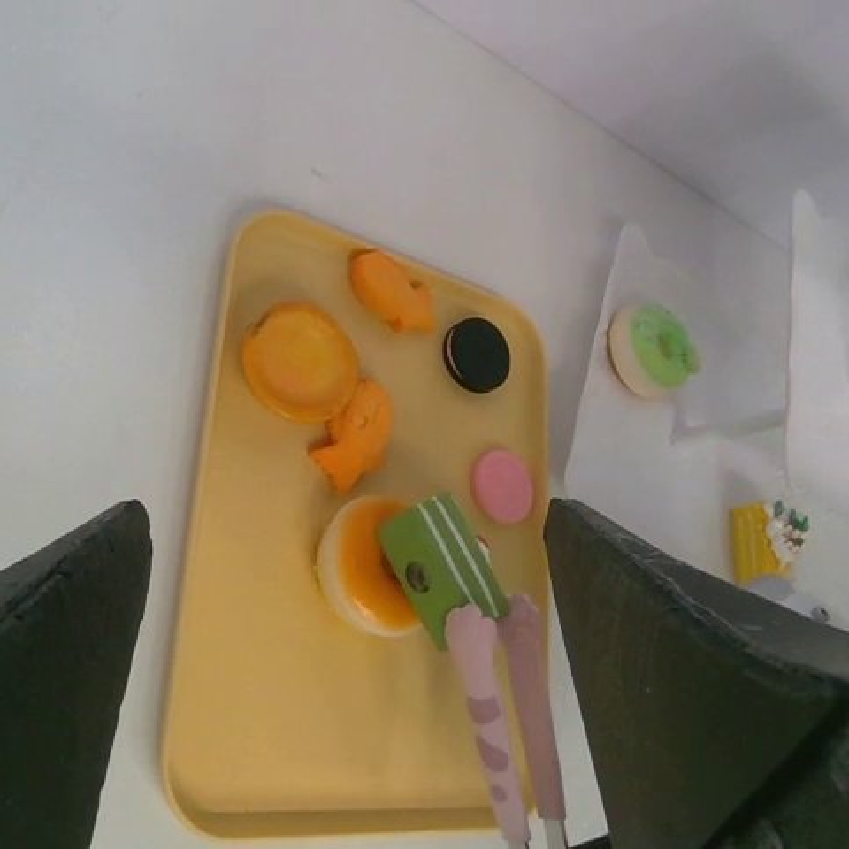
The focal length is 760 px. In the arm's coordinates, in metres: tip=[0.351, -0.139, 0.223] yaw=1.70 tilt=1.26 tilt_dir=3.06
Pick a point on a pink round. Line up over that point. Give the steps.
Pink round: at (499, 473)
Going straight down, the gripper lands at: (77, 604)
Offset right in the picture ~ 0.236 m
Offset up in the picture ~ 0.088 m
Picture right, in the arm's axes = (cos(yaw), sin(yaw)) = (cos(1.70), sin(1.70)) = (-0.129, 0.992)
Picture up, in the arm's axes = (-sin(yaw), cos(yaw)) = (-0.992, -0.129)
Move = offset right * picture right + offset up * picture up = 0.236 * (-0.129, 0.992) + 0.088 * (-0.992, -0.129) = (-0.118, 0.223) m
New position = tip + move = (0.351, -0.139) + (-0.118, 0.223) = (0.233, 0.084) m
Length of the move = sqrt((-0.118)**2 + 0.223**2) = 0.252 m
Already lined up (within 0.02 m)? 0.252 >= 0.02, so no
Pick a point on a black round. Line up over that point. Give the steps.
Black round: at (474, 340)
Going straight down, the gripper lands at: (77, 604)
Offset right in the picture ~ 0.216 m
Offset up in the picture ~ 0.168 m
Picture right, in the arm's axes = (cos(yaw), sin(yaw)) = (cos(1.70), sin(1.70)) = (-0.129, 0.992)
Picture up, in the arm's axes = (-sin(yaw), cos(yaw)) = (-0.992, -0.129)
Move = offset right * picture right + offset up * picture up = 0.216 * (-0.129, 0.992) + 0.168 * (-0.992, -0.129) = (-0.195, 0.193) m
New position = tip + move = (0.351, -0.139) + (-0.195, 0.193) = (0.156, 0.054) m
Length of the move = sqrt((-0.195)**2 + 0.193**2) = 0.274 m
Already lined up (within 0.02 m)? 0.274 >= 0.02, so no
